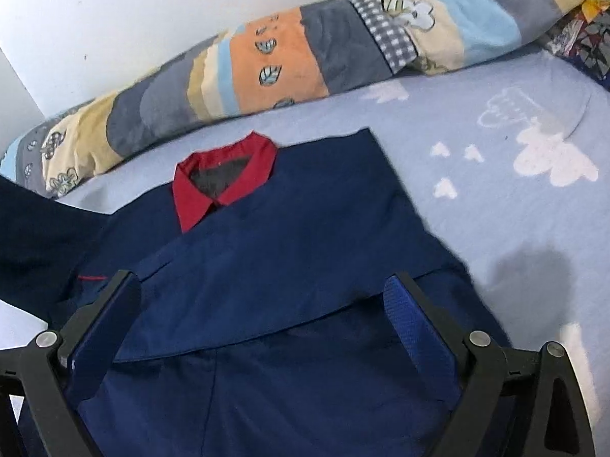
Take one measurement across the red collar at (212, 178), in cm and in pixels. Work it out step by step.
Physical size: about 17.1 cm
Opposite edges: (174, 201), (273, 142)
Size in pixels = sqrt((273 - 174)^2 + (201 - 142)^2) = 115 px
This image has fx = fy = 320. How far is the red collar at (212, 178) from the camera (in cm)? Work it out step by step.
Depth = focal length * physical size / size in pixels = 320 * 17.1 / 115 = 47.6 cm
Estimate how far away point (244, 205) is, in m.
0.380
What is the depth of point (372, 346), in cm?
21.4
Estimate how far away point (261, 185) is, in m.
0.405
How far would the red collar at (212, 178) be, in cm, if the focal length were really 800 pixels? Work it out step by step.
Depth = focal length * physical size / size in pixels = 800 * 17.1 / 115 = 119.0 cm
